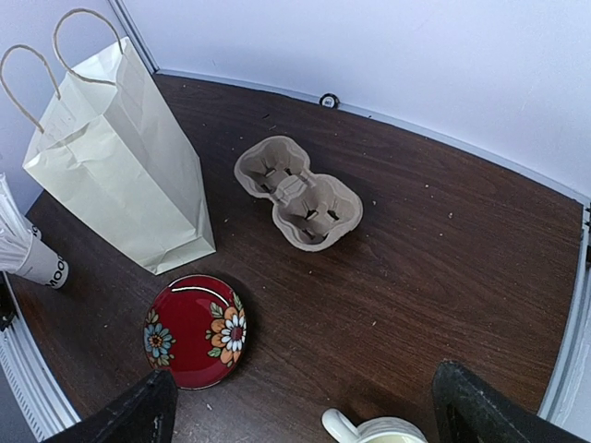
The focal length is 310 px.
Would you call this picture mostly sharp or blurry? Sharp
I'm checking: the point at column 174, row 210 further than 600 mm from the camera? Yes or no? no
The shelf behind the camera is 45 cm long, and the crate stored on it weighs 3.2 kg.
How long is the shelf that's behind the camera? 45 cm
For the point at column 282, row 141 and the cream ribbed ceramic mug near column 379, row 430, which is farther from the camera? the point at column 282, row 141
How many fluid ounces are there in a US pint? There are 16 US fluid ounces in a US pint.
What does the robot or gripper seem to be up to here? It seems to be reaching toward the cream-colored piece at the bottom, perhaps to pick it up.
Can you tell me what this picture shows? A dark wooden surface holds a white paper bag, a molded cup carrier, a red floral dish, a white cup filled with thin pale items and part of a cream-colored piece with a handle, with dark gripper fingers at the lower edge.
